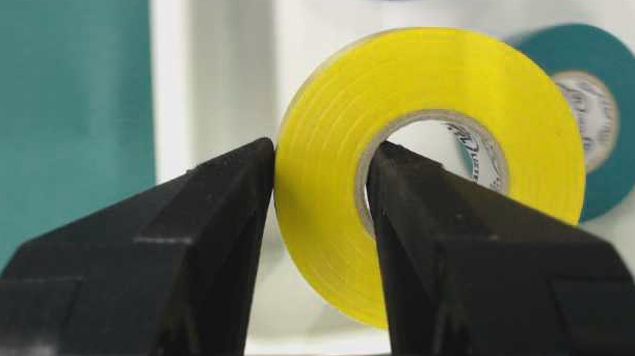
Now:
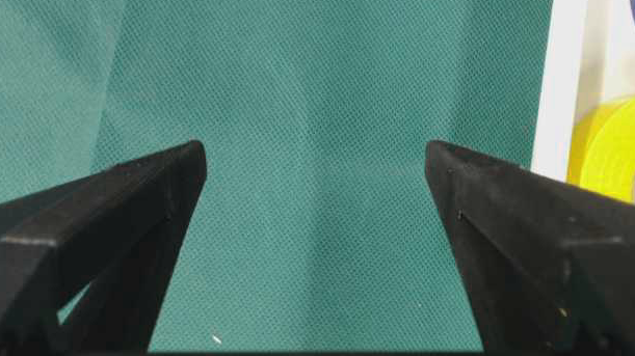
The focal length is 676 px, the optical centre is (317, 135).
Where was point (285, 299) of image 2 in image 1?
out of view
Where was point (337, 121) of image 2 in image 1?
out of view
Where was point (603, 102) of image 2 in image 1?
[282, 35]
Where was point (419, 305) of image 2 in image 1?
hidden
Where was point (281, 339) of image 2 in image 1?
out of view
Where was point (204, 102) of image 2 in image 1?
out of view
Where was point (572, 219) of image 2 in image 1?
on the gripper
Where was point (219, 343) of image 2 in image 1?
out of view
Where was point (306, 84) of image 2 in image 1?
out of view
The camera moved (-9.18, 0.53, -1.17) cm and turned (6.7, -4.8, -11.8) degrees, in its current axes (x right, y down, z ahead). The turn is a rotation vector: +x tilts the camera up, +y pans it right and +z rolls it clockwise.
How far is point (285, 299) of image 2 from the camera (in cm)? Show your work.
Same point in image 1: out of view, so can't triangulate
Depth by eye ≈ 22.4 cm
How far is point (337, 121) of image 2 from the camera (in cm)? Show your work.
Same point in image 1: out of view, so can't triangulate
Depth by eye ≈ 23.1 cm
